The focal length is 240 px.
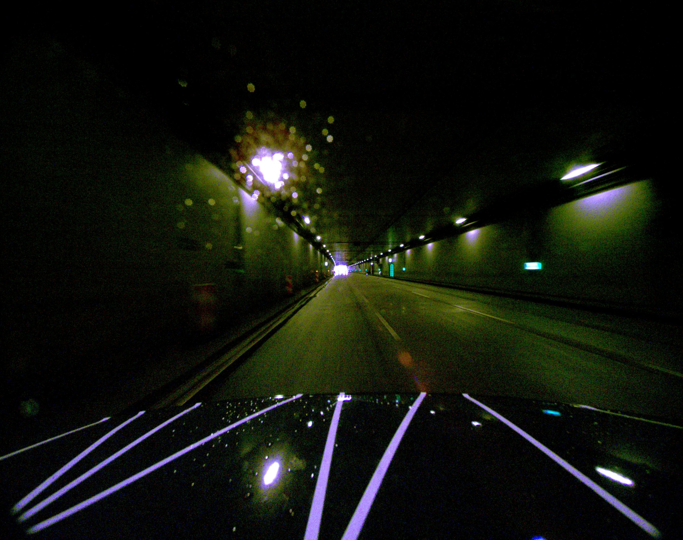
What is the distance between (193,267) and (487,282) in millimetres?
16249

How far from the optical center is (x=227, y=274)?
262 inches

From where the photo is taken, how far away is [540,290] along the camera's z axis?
11372mm

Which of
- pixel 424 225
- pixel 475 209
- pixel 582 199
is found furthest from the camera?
pixel 424 225

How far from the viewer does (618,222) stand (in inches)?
317

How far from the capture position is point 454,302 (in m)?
10.0

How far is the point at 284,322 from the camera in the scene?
7875 millimetres

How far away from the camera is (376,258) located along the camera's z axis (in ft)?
208

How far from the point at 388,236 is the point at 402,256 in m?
11.5

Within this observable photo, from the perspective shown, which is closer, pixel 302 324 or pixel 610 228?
pixel 302 324

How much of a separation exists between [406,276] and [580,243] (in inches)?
840

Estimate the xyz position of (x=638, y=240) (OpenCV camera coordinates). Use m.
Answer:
(9.24, -1.01, 7.49)

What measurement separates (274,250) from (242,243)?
3.69 metres

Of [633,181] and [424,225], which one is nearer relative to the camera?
[633,181]

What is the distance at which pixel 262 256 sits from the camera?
979 cm

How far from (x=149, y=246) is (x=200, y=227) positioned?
1.56 m

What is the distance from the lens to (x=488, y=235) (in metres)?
15.3

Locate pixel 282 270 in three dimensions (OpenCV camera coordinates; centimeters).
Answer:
(-324, -13, 1276)

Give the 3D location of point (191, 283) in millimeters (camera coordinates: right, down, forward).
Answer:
(-3271, 231, 5184)

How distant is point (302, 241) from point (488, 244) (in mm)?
13162

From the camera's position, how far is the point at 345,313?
9.00 metres

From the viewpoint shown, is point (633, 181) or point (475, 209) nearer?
point (633, 181)

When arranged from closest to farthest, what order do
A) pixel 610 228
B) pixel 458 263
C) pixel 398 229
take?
pixel 610 228
pixel 458 263
pixel 398 229
